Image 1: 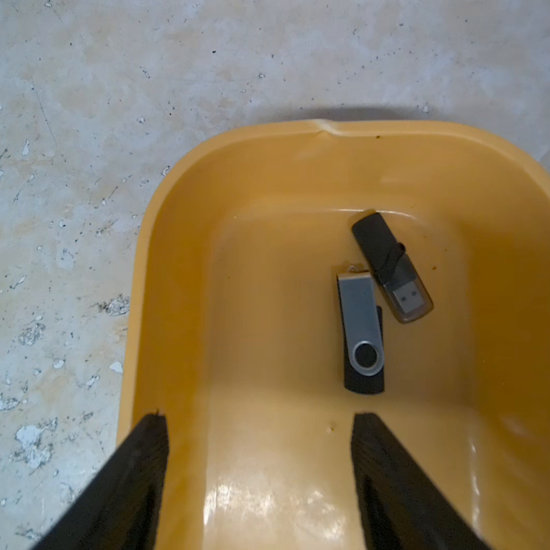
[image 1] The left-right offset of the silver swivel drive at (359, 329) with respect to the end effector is 5.2 cm right.
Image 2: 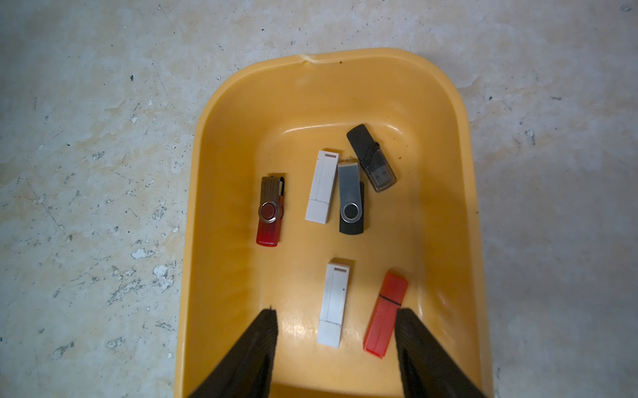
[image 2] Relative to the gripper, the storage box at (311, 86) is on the left.
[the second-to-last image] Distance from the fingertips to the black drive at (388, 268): 11.4 cm.
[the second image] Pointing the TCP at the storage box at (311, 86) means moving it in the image up.
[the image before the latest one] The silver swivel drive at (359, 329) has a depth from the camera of 17.0 cm.
